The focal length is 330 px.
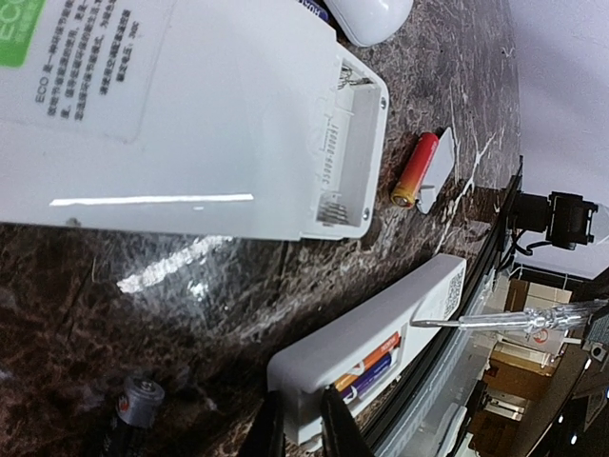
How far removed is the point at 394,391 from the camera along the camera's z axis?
19.7 cm

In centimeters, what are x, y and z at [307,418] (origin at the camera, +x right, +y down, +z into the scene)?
(0.3, 4.7, 7.3)

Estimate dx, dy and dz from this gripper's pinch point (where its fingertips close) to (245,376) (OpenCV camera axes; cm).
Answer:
(-1.8, -0.9, 0.0)

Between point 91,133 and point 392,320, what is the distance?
11.3 centimetres

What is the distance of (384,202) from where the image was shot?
0.445 feet

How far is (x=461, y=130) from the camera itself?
205 millimetres

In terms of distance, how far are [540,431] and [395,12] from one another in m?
6.119

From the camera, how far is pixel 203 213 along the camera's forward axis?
0.179 ft

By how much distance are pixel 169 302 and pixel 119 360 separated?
0.019m

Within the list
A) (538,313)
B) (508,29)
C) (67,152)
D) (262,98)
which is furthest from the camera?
(508,29)

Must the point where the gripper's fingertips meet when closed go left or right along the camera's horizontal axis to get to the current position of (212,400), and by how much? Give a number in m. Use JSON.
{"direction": "left", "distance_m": 0.027}

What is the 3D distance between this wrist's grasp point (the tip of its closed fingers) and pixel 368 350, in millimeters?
28

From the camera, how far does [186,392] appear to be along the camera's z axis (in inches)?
3.04

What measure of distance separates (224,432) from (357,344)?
53 millimetres

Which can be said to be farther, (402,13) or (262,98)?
(402,13)

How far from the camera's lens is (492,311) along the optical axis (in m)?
0.530

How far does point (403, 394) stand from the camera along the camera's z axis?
0.216 meters

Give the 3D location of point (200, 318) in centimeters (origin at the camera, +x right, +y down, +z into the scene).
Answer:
(-2.4, 2.2, 7.8)

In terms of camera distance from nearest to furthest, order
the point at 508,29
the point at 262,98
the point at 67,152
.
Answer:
the point at 67,152
the point at 262,98
the point at 508,29

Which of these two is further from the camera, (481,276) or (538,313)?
(481,276)

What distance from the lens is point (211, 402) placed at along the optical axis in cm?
8.4

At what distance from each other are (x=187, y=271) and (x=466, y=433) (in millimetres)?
992

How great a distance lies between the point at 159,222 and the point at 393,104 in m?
0.115

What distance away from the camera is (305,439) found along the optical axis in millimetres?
65

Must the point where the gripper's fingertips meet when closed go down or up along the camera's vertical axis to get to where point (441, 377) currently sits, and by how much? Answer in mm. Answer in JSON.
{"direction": "down", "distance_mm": 94}

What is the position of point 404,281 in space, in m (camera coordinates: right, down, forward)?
(0.053, 0.025, 0.153)

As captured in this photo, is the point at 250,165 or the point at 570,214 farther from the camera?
the point at 570,214
